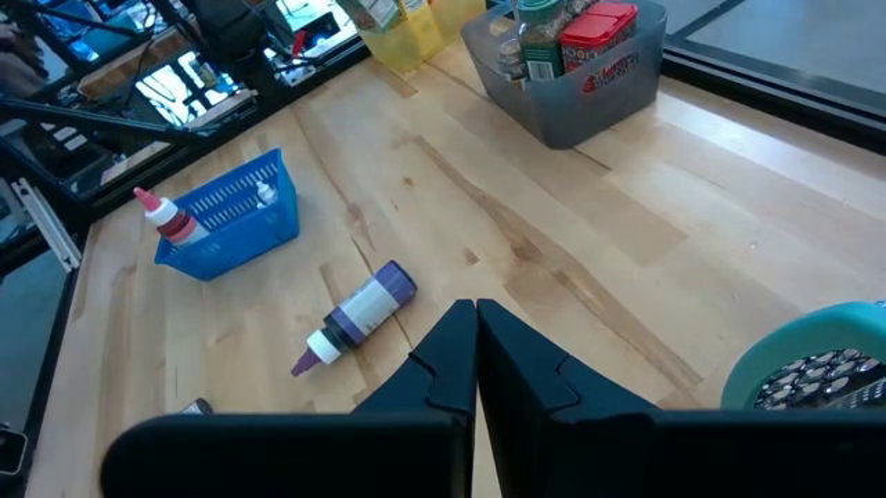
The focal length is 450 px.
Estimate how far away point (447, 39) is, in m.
0.676
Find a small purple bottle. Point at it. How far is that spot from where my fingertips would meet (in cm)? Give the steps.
Where the fingertips would meet: pixel (487, 325), depth ≈ 10.9 cm
Small purple bottle: pixel (382, 295), depth ≈ 36.0 cm
Ahead = object depth − fingertip depth = 36.0 − 10.9 = 25.1 cm
Right of the fingertips ≈ -5.9 cm
Down from the fingertips ≈ 1.8 cm
Straight-line distance = √(ahead² + right² + down²) = √(25.1² + (-5.9)² + 1.8²) = 25.8 cm
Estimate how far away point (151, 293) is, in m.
0.530
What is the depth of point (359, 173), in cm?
53.8
